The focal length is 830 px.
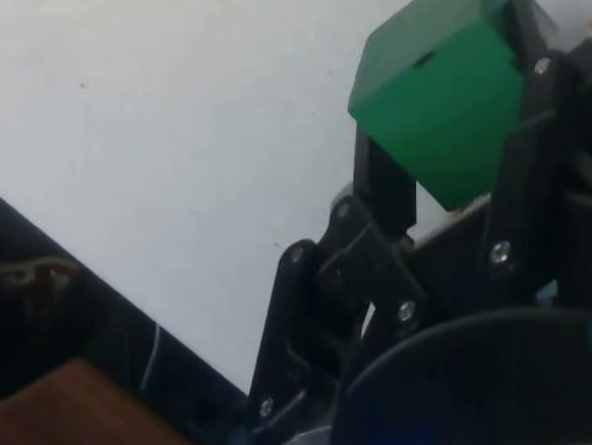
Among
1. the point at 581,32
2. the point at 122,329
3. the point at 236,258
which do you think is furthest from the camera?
the point at 122,329

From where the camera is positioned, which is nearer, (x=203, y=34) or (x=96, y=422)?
(x=203, y=34)

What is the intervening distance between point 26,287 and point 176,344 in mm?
1234

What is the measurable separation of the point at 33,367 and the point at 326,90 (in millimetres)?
908

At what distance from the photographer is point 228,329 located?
0.737 m

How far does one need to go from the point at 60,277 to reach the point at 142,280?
119.7cm

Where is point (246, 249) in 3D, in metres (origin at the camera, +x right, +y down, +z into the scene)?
(-0.039, 0.021, 0.662)

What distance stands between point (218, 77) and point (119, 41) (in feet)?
0.234

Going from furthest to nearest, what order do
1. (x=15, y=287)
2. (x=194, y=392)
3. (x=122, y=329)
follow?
(x=15, y=287) > (x=194, y=392) > (x=122, y=329)

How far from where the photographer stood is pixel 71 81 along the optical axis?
0.602 meters

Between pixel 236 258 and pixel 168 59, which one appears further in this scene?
pixel 236 258

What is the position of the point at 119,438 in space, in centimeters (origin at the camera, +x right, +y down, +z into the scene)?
(-20.2, 24.8, 98.1)

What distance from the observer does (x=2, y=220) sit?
5.992ft

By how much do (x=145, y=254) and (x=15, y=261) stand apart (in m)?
1.273

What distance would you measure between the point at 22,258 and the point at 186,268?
1.273 meters

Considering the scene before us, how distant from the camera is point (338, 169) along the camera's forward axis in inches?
22.74

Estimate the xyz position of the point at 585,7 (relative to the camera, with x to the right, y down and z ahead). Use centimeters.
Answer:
(15.9, -11.8, 44.8)

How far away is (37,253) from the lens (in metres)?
1.846

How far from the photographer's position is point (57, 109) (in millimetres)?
624

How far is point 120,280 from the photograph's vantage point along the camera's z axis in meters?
0.738

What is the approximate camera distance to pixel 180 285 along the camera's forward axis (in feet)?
2.352

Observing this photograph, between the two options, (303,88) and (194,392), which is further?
(194,392)

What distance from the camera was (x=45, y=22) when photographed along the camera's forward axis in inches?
22.57
